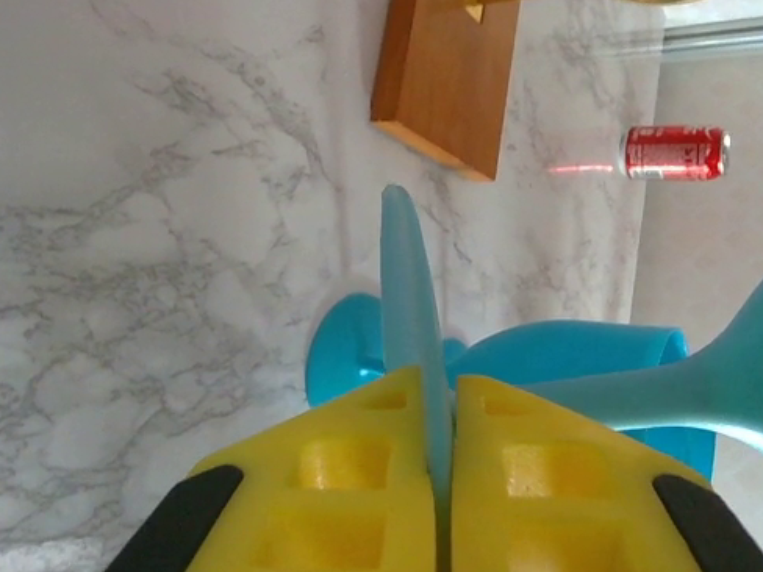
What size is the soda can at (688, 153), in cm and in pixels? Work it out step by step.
True size ≈ 11.4 cm
Edges: (623, 153), (726, 153)
Size in the image = 726 − 623 = 103 px
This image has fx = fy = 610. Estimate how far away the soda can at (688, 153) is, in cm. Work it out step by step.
Distance from the camera = focal length × true size / size in the image = 610 × 11.4 / 103 = 67.5 cm
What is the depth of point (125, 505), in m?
0.23
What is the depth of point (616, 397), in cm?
10.2
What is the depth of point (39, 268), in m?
0.20
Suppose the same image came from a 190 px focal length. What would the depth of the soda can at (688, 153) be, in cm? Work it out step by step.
Distance from the camera = focal length × true size / size in the image = 190 × 11.4 / 103 = 21.0 cm
